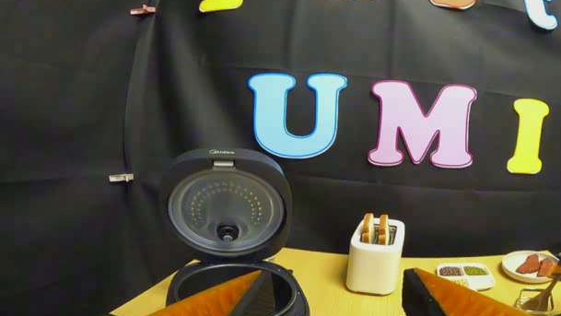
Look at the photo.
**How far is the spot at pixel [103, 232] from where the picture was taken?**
37.4 inches.

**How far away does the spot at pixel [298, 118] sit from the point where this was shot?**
39.3 inches.

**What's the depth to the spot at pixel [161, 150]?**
44.8 inches.

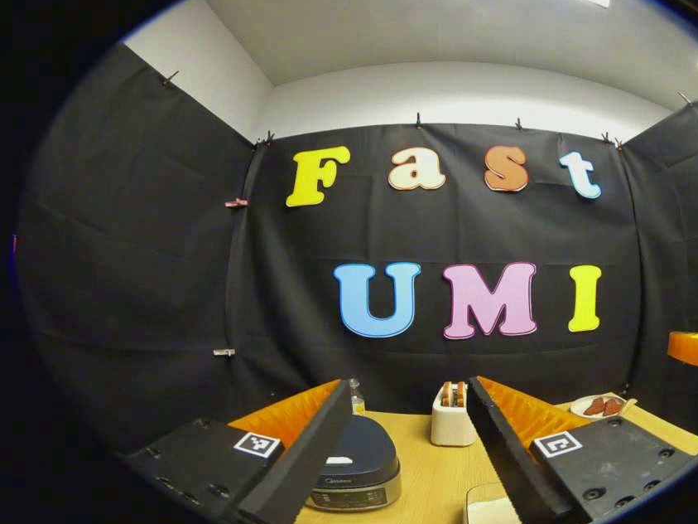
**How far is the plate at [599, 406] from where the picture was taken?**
17.1 inches.

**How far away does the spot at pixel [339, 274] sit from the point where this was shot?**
42.8 inches.

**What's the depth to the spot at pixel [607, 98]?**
30.1 inches.

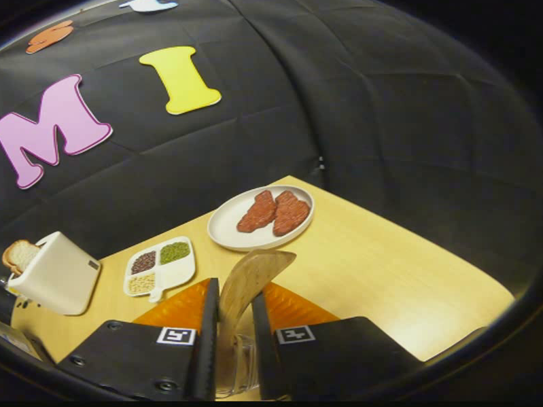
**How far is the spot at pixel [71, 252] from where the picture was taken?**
9.0 inches.

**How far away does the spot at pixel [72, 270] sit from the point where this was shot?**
8.3 inches.

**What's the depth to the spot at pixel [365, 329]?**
2.5 inches.

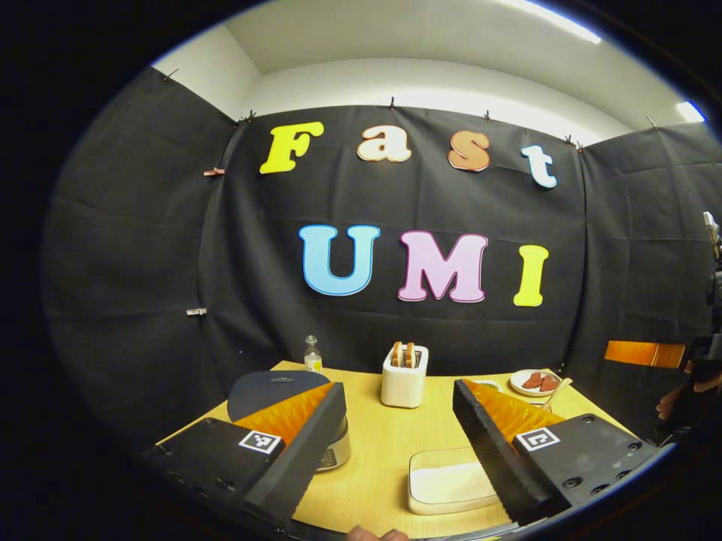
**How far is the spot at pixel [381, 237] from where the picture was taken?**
37.9 inches.

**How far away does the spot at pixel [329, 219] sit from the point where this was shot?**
39.5 inches.

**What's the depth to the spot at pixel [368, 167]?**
38.9 inches.

